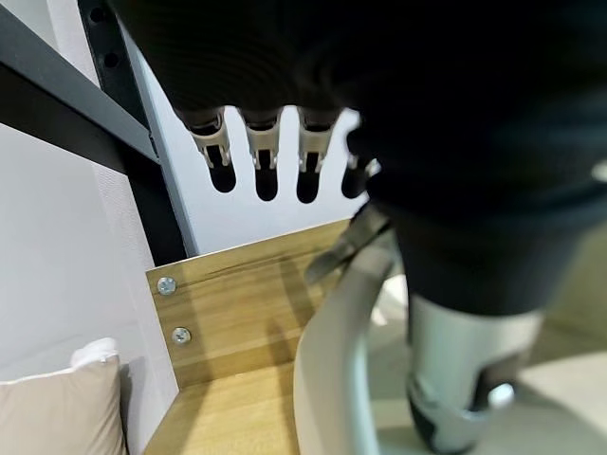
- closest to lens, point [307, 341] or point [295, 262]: point [307, 341]
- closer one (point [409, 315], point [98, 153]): point [409, 315]
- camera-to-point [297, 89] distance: 6.6cm
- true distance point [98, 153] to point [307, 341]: 11.7cm
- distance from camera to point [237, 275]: 12.8cm
